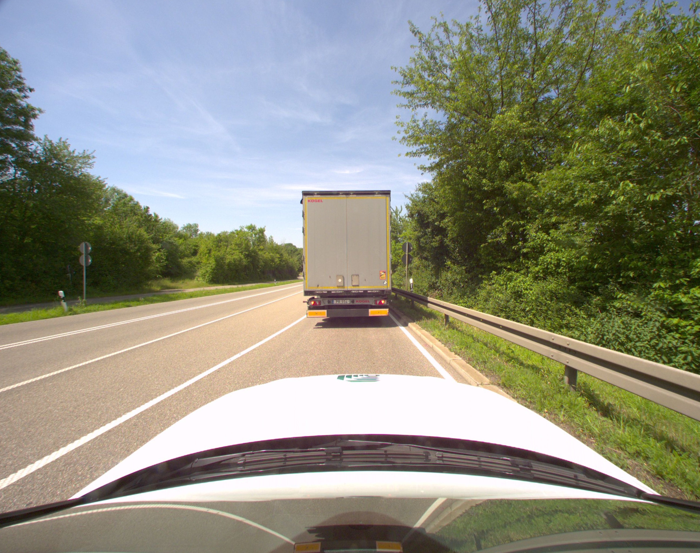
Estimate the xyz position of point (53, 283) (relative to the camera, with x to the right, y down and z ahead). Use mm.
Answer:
(-20980, 570, 18229)

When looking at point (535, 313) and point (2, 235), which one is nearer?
point (535, 313)

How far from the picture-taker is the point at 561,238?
666cm

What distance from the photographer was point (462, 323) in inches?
264

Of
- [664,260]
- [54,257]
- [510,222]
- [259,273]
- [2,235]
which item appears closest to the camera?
[664,260]

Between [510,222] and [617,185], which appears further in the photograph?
[510,222]

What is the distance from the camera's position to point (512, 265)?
853 centimetres

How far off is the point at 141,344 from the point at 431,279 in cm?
1332

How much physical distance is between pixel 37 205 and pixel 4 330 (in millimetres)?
11768

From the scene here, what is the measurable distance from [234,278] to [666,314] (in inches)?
2043

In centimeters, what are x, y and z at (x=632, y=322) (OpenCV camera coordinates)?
(453, 76, 427)

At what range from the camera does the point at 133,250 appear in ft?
83.4

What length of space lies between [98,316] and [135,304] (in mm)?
3589

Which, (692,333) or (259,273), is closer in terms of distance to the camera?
(692,333)

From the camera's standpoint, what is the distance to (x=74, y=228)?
1814cm

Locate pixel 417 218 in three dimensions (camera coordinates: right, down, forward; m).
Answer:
(3.54, -3.14, 14.80)

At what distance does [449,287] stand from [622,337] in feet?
30.0

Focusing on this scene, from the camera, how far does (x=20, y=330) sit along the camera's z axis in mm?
8206

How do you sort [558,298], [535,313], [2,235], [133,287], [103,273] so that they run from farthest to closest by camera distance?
[133,287] > [103,273] > [2,235] > [535,313] > [558,298]

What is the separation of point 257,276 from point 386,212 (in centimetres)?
5758

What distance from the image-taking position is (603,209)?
4384 millimetres

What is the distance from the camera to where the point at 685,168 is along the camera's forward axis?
12.6 feet

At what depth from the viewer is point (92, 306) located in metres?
14.9
